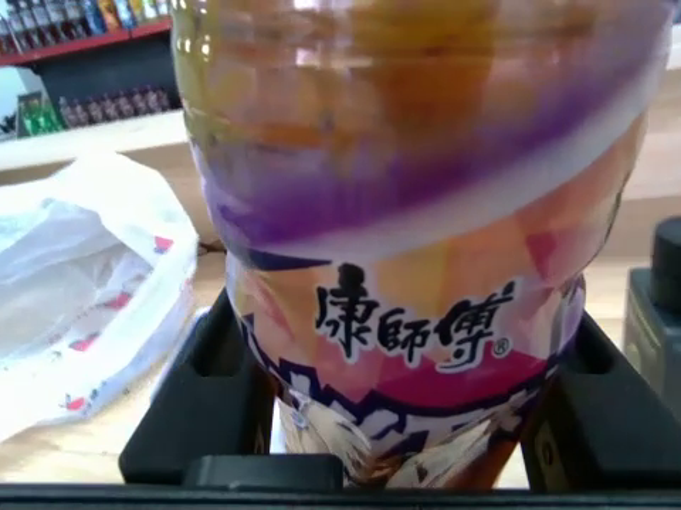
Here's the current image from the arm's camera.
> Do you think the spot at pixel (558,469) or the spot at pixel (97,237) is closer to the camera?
The spot at pixel (558,469).
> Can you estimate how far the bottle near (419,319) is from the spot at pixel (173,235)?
~0.412m.
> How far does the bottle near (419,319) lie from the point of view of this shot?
~0.062m.
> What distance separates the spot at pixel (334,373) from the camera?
~0.070m.
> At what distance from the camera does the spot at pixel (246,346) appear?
~0.089m.
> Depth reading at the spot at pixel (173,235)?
~0.439m.
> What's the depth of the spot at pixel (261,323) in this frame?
~0.073m.
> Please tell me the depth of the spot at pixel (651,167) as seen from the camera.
~0.496m.
